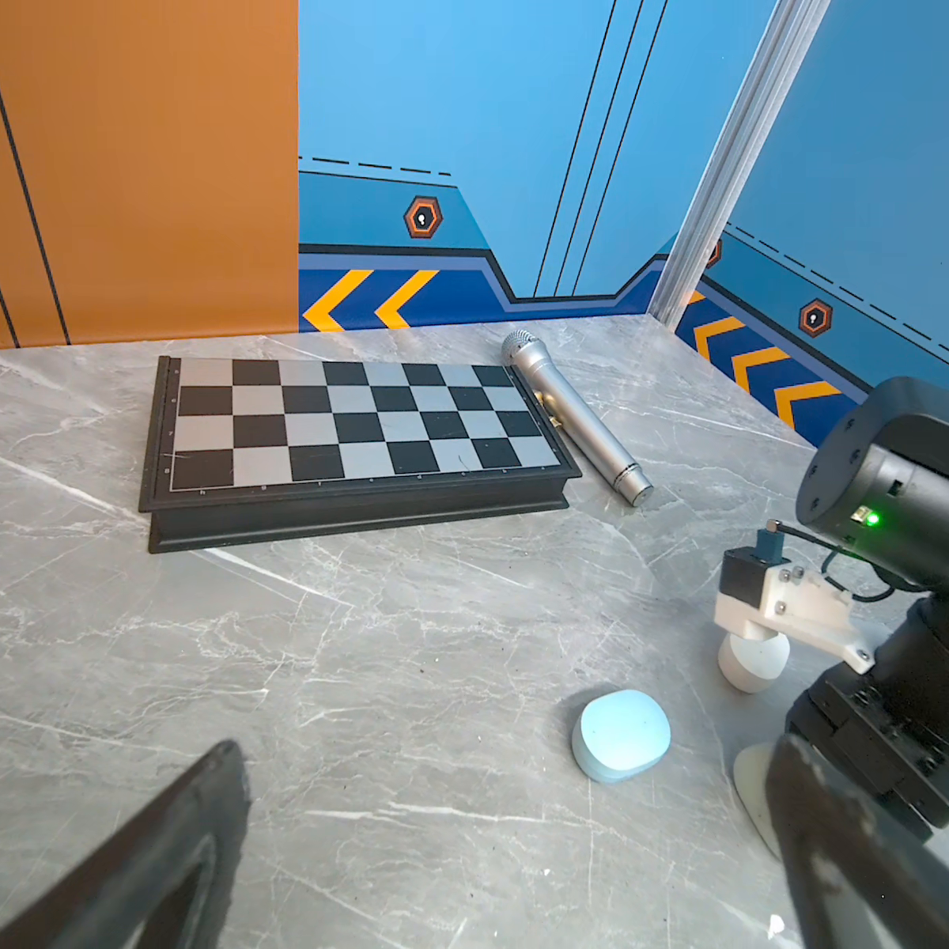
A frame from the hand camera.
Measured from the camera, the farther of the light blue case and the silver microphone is the silver microphone.
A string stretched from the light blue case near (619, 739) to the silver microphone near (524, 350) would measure 15 inches.
